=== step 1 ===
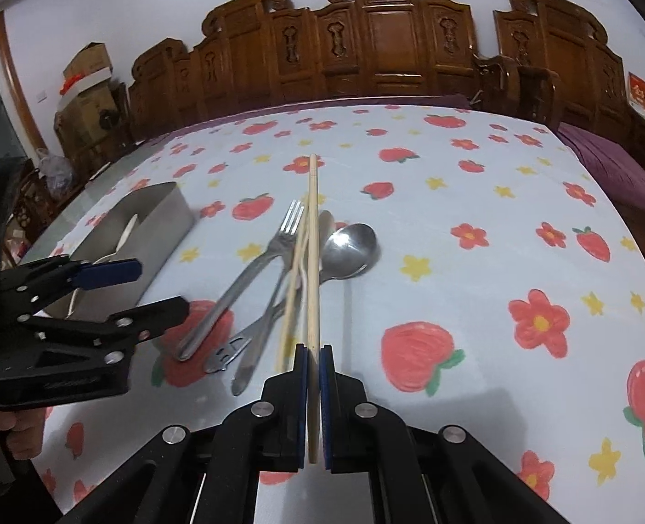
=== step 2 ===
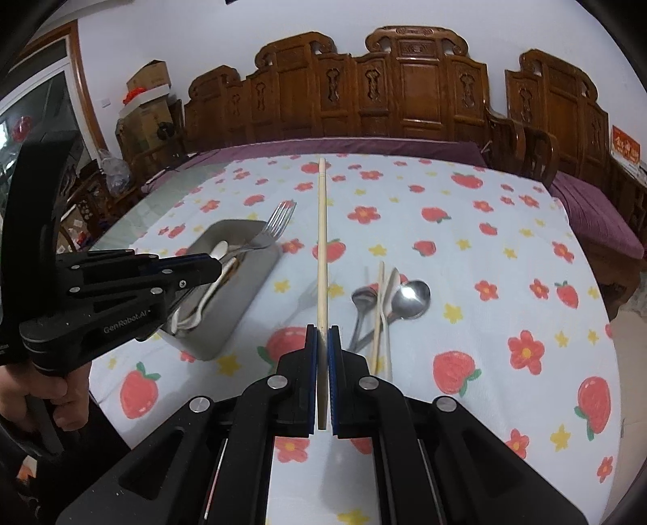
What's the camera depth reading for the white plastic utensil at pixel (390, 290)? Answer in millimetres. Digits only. 274
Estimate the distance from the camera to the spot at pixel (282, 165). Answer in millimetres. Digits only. 673
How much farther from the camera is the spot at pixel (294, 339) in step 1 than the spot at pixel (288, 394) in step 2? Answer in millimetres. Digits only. 107
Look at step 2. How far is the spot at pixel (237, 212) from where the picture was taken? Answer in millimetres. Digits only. 512
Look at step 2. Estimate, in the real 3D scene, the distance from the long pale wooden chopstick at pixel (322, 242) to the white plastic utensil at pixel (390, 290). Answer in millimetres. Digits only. 150
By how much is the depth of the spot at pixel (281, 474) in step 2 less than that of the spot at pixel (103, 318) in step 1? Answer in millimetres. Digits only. 29
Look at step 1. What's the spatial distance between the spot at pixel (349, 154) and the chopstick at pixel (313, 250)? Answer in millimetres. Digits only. 269
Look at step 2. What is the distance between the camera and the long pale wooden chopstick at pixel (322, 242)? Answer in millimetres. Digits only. 151
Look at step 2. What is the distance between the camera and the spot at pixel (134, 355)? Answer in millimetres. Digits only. 278
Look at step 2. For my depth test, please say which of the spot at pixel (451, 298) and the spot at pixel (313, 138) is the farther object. spot at pixel (313, 138)
